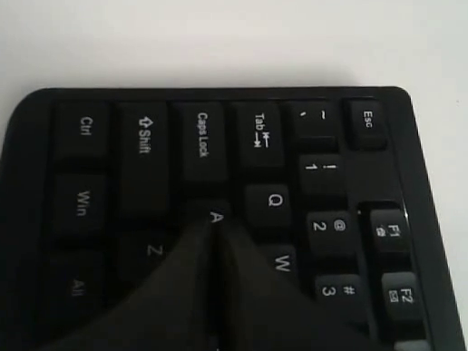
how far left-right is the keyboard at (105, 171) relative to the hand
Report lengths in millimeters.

Probably 33 millimeters to the left.

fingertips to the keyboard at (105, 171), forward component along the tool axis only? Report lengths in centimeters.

About 2.7 centimeters along the axis.

